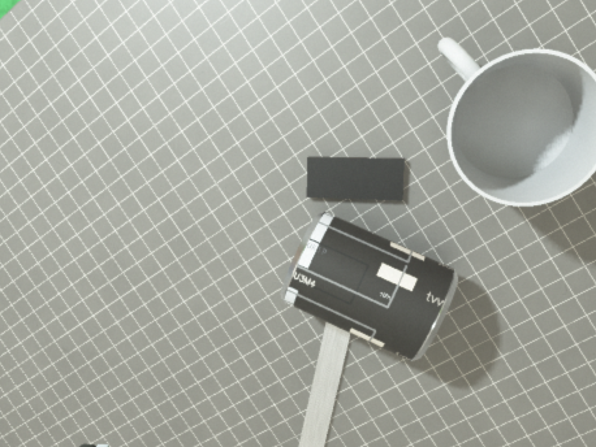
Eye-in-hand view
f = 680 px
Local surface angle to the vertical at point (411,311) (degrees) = 78 degrees
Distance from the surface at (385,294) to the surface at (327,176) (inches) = 4.3 inches
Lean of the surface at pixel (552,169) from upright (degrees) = 6 degrees
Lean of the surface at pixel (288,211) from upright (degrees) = 90 degrees
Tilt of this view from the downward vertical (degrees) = 16 degrees
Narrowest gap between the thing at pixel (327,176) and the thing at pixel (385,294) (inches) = 0.6 inches
